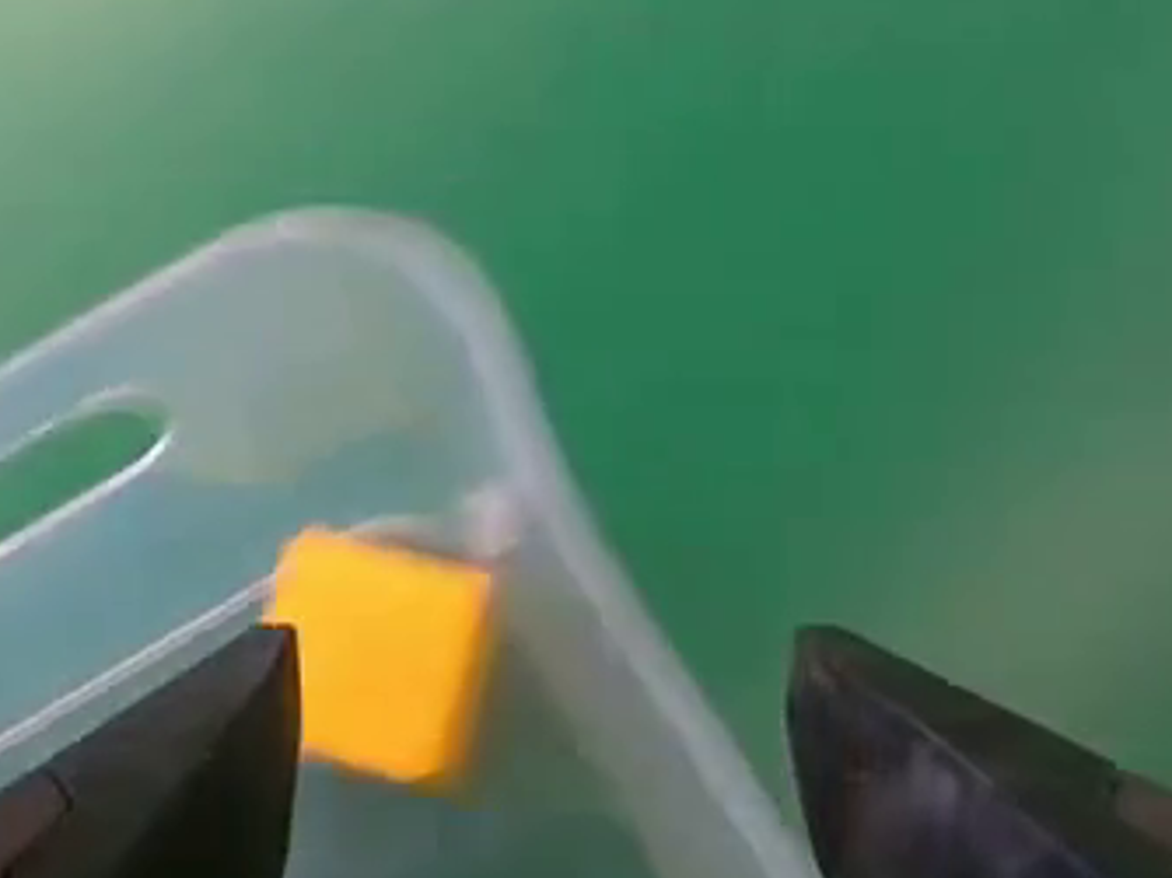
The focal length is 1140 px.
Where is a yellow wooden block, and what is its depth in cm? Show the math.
Location: (386, 610)
Edge pixels: (350, 768), (394, 548)
Apparent size = sqrt((394 - 350)**2 + (768 - 548)**2) = 224 px
True size ~ 3.2 cm
Distance from the camera = focal length * true size / apparent size = 1140 * 3.2 / 224 = 16.3 cm
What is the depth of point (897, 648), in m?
0.190
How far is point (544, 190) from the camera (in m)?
0.225
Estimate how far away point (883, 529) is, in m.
0.196
